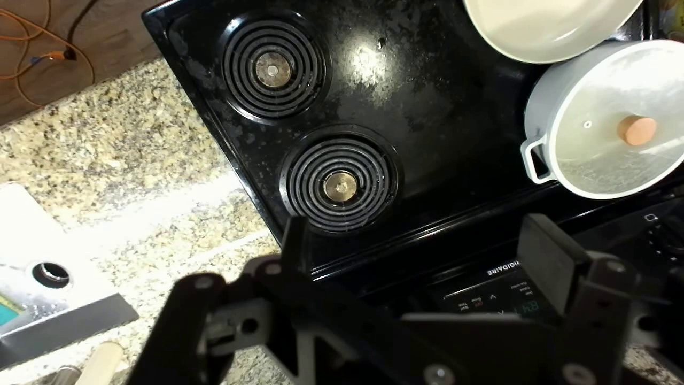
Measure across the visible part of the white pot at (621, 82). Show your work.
Real size ≈ 23.9 cm
Opposite edges: (602, 44), (602, 198)
Size in the image = 198 - 44 = 154 px
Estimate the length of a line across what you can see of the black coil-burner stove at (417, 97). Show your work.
Real size ≈ 57.7 cm
Opposite edges: (220, 145), (547, 67)
Size in the image = √((547 - 220)² + (145 - 67)²) = 336 px
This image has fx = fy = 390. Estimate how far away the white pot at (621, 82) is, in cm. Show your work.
Depth = focal length × real size / size in the image = 390 × 23.9 / 154 = 60.5 cm
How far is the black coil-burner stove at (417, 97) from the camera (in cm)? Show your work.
Depth = focal length × real size / size in the image = 390 × 57.7 / 336 = 67.0 cm
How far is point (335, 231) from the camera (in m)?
0.778
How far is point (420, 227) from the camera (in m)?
0.796
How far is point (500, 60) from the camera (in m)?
0.661
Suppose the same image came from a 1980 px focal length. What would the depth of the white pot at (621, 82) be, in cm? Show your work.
Depth = focal length × real size / size in the image = 1980 × 23.9 / 154 = 307.3 cm
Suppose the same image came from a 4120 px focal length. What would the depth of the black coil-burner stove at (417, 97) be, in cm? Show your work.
Depth = focal length × real size / size in the image = 4120 × 57.7 / 336 = 707.5 cm
